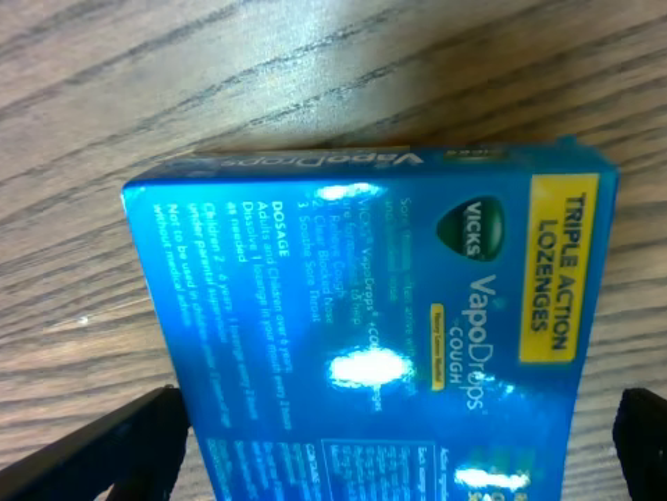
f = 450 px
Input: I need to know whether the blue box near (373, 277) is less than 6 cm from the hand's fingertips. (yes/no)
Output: Yes
